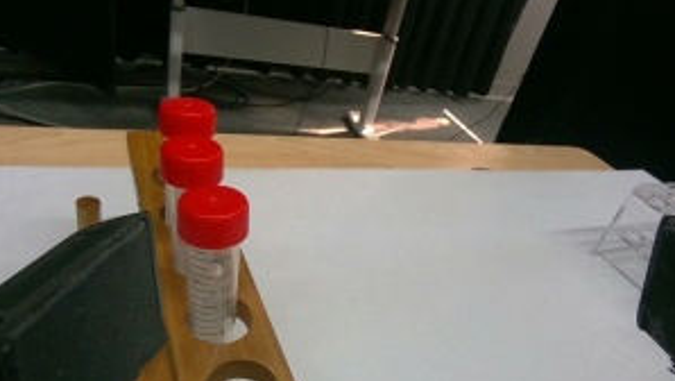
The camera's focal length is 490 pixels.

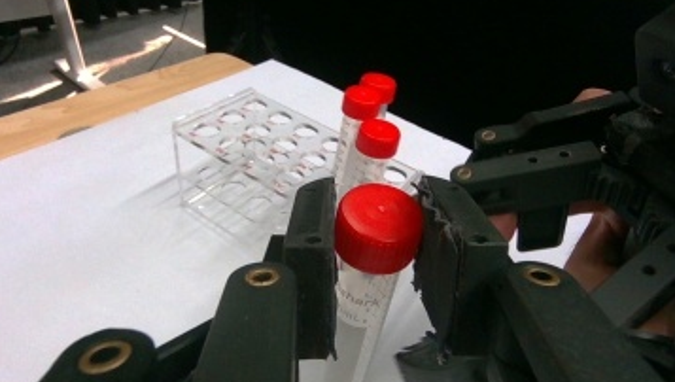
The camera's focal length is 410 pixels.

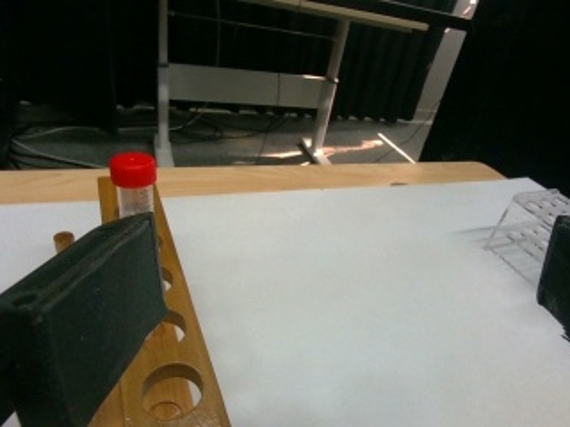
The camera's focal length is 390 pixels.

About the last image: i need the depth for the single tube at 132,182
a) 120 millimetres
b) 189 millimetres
b
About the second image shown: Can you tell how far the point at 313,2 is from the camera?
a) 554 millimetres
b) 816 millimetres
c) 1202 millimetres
c
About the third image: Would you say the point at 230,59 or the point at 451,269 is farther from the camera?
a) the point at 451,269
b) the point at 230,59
b
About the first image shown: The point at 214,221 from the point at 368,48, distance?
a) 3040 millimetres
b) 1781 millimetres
b
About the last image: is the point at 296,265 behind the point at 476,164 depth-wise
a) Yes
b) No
b
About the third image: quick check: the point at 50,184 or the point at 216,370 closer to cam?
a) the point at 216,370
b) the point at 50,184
a
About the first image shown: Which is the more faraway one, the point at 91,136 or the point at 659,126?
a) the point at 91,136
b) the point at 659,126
b
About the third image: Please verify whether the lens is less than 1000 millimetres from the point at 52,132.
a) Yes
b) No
b
